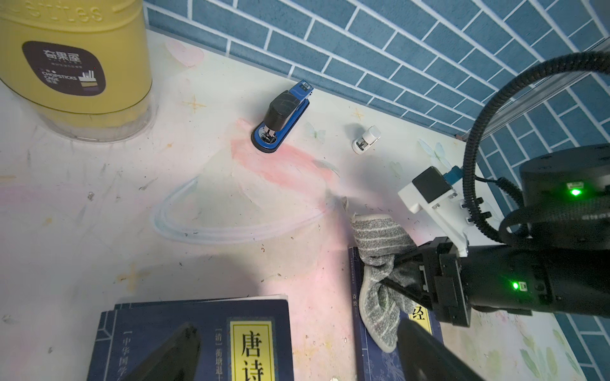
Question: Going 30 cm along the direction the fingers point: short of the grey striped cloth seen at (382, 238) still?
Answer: no

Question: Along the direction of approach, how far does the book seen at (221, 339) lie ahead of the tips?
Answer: 3.0 cm

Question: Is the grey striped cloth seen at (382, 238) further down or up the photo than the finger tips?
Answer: up

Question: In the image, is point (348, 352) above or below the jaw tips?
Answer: below

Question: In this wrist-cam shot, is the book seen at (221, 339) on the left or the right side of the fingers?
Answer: left

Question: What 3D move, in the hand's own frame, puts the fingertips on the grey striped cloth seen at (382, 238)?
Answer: right: 10.2 cm; down: 6.5 cm; forward: 15.1 cm

